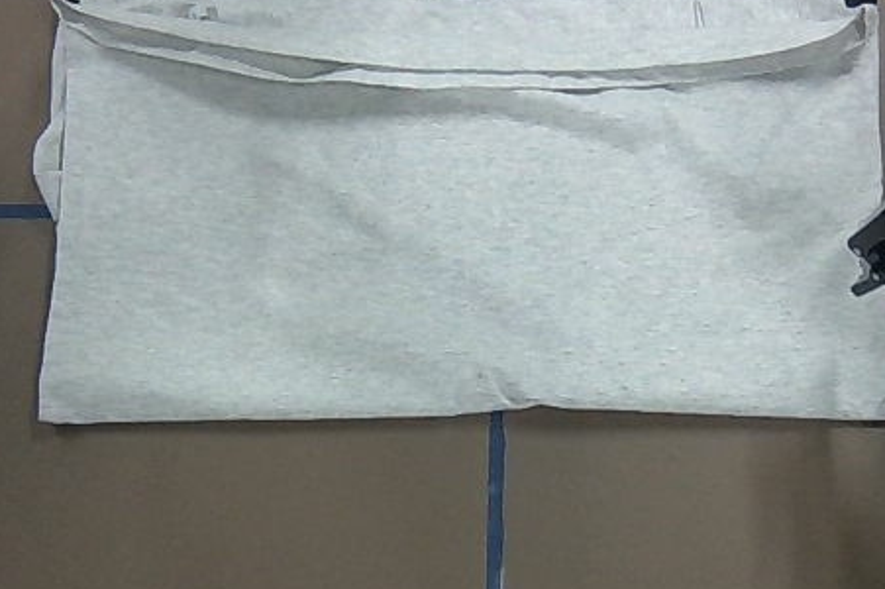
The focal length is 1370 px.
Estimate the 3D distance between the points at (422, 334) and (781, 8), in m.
0.343
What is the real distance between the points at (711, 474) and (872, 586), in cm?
11.6
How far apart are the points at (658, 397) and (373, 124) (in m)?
0.269
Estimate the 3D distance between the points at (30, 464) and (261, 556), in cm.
15.4
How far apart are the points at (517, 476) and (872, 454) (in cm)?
22.0
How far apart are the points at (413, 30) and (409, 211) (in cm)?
13.4
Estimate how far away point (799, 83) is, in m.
0.928
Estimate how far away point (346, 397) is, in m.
0.838
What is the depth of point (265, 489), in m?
0.829
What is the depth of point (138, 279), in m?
0.865
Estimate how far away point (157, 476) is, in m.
0.831
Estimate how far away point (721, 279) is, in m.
0.872
